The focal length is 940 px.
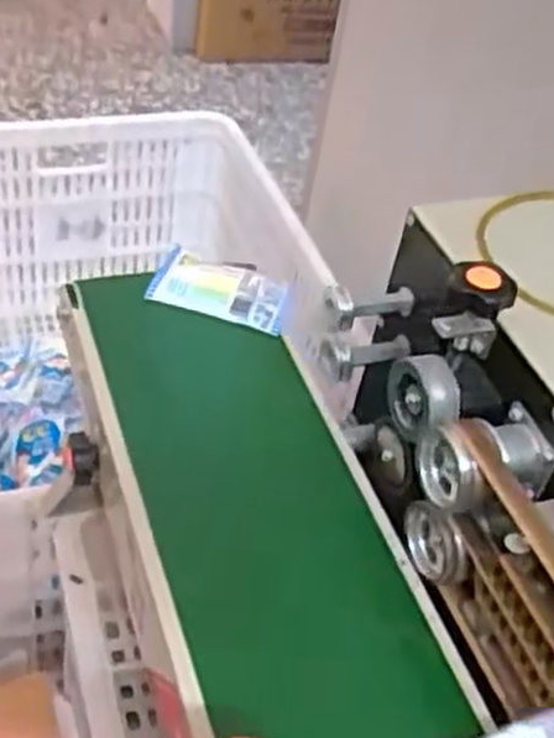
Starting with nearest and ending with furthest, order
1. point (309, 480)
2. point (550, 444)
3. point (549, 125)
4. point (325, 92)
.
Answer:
point (550, 444)
point (309, 480)
point (549, 125)
point (325, 92)

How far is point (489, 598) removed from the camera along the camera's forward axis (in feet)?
1.65

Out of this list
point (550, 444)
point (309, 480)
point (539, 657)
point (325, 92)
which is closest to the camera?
point (539, 657)

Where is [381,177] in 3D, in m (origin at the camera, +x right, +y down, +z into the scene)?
(0.191, -0.355, 1.772)

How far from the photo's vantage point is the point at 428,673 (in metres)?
0.60

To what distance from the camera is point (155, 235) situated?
1.29 meters

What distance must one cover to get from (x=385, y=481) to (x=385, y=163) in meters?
1.26

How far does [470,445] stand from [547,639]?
10.3 centimetres

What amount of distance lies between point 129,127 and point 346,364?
26.25 inches

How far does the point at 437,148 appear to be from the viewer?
165.5 centimetres

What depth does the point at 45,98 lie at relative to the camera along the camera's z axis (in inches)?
70.52

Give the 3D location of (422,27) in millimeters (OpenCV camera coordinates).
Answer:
(245, -583, 1645)

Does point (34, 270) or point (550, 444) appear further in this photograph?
point (34, 270)

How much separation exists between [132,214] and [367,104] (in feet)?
2.22

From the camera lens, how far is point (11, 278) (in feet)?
4.16

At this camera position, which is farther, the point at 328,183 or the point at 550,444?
the point at 328,183

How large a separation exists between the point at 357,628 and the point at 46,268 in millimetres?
801

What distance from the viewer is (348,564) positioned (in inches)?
25.40

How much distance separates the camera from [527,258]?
617mm

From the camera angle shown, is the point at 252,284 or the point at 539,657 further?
the point at 252,284

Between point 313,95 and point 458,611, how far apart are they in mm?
1451

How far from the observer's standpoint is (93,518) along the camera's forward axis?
2.341 feet

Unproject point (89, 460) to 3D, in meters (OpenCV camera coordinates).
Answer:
(-0.130, 0.063, 0.641)
